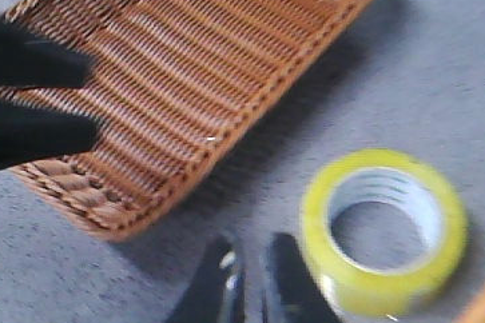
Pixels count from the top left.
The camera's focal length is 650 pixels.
The depth of the tape is 19.3in.
The span of the tape from edge to edge is 4.3in.
